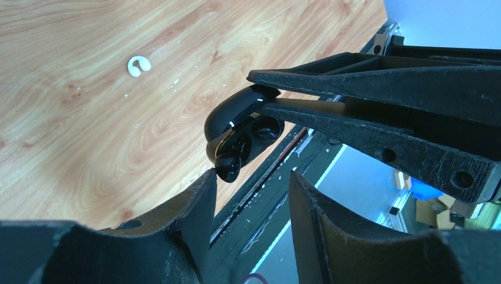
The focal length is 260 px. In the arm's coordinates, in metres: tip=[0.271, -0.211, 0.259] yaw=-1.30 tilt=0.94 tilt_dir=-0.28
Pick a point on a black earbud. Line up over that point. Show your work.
Black earbud: pixel (227, 168)
Going straight down, the gripper lands at: (145, 136)
Gap right in the picture ≈ -0.017 m, ignoring height (the point only appears right of the landing spot because of the viewpoint)
Gap up in the picture ≈ 0.006 m, ignoring height (the point only appears below the landing spot because of the viewpoint)
Picture right, in the arm's axes = (cos(yaw), sin(yaw)) = (cos(-1.30), sin(-1.30)) = (0.267, -0.964)
Picture up, in the arm's axes = (-sin(yaw), cos(yaw)) = (0.964, 0.267)
Move = gap right × picture right + gap up × picture up = -0.017 × (0.267, -0.964) + 0.006 × (0.964, 0.267) = (0.001, 0.018) m
New position = tip + move = (0.271, -0.211) + (0.001, 0.018) = (0.272, -0.193) m
Length of the move = √(0.001² + 0.018²) = 0.018 m
Lined up to begin with (within 0.02 m)? 0.018 < 0.02, so yes
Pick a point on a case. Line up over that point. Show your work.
Case: pixel (234, 112)
Going straight down, the gripper lands at: (145, 136)
Gap right in the picture ≈ -0.013 m, ignoring height (the point only appears right of the landing spot because of the viewpoint)
Gap up in the picture ≈ 0.036 m
Picture right, in the arm's axes = (cos(yaw), sin(yaw)) = (cos(-1.30), sin(-1.30)) = (0.267, -0.964)
Picture up, in the arm's axes = (-sin(yaw), cos(yaw)) = (0.964, 0.267)
Move = gap right × picture right + gap up × picture up = -0.013 × (0.267, -0.964) + 0.036 × (0.964, 0.267) = (0.031, 0.022) m
New position = tip + move = (0.271, -0.211) + (0.031, 0.022) = (0.302, -0.189) m
Length of the move = √(0.031² + 0.022²) = 0.038 m
Lined up to begin with (within 0.02 m)? 0.038 ≥ 0.02, so no
